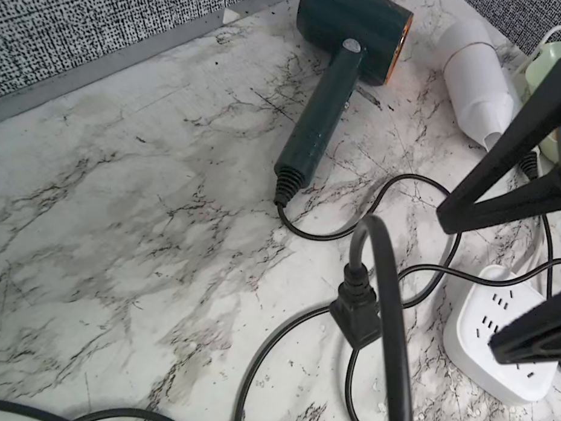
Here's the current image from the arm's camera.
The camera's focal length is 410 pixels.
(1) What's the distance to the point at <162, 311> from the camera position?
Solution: 0.313 m
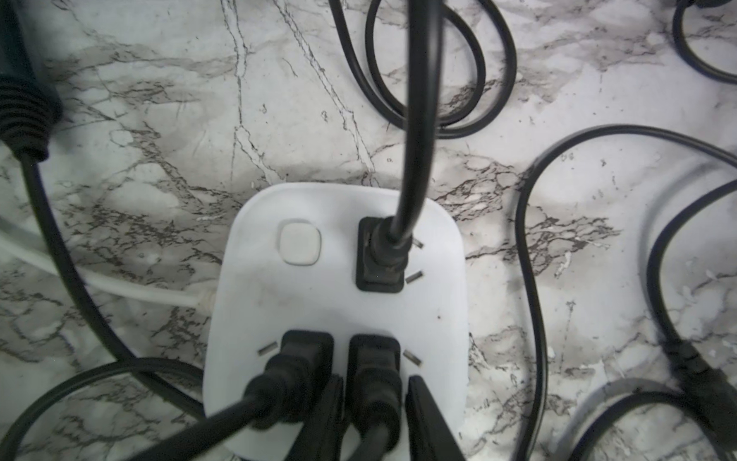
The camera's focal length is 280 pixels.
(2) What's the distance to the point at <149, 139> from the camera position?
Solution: 0.141 m
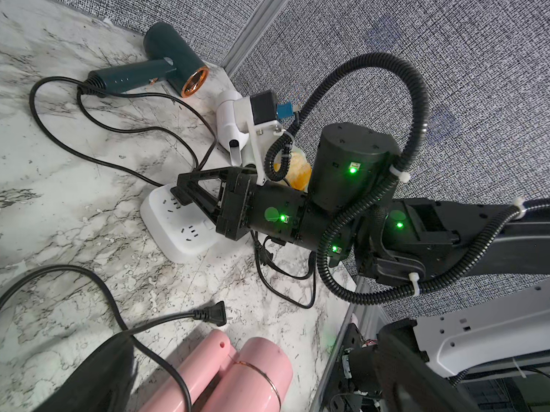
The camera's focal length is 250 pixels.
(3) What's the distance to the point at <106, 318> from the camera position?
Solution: 0.220 m
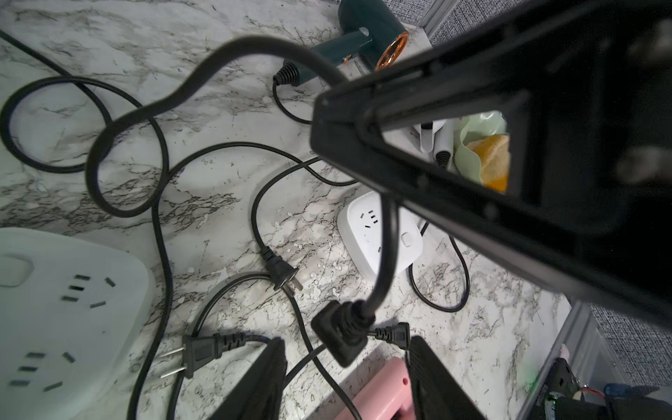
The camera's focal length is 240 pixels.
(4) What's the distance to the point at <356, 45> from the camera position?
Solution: 0.362 m
